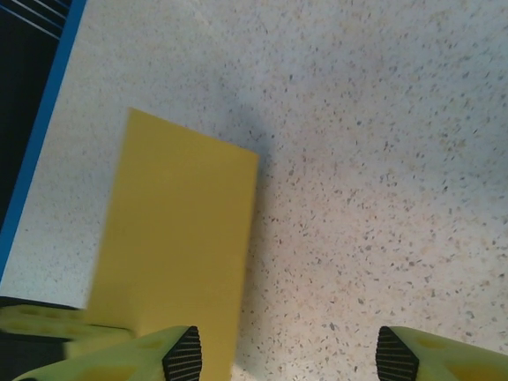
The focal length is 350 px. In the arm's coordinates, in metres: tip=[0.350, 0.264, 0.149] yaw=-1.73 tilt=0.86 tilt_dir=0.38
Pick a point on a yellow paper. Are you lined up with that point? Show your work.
Yellow paper: pixel (176, 256)
Where the gripper would land if lowered straight down: (406, 319)
Gap right in the image ≈ -0.118 m
Gap up in the image ≈ 0.039 m
Image right, in the arm's axes = (cos(yaw), sin(yaw)) = (cos(-1.73), sin(-1.73)) = (-0.159, -0.987)
Image up, in the arm's axes = (-sin(yaw), cos(yaw)) = (0.987, -0.159)
Move = gap right × image right + gap up × image up = -0.118 × (-0.159, -0.987) + 0.039 × (0.987, -0.159) = (0.057, 0.110) m
New position = tip + move = (0.350, 0.264) + (0.057, 0.110) = (0.407, 0.374) m
Distance to move = √(0.057² + 0.110²) = 0.124 m
Lined up (within 0.02 m)? 0.124 ≥ 0.02, so no
